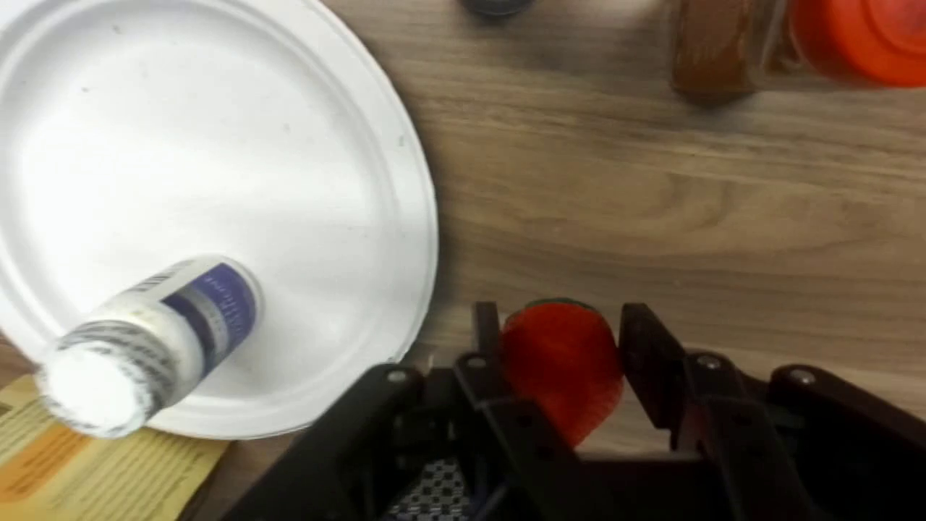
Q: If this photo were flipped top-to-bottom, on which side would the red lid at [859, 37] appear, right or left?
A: right
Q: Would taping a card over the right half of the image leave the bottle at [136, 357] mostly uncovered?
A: yes
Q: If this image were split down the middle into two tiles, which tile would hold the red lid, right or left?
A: right
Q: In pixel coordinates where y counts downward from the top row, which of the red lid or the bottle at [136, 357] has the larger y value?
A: the bottle
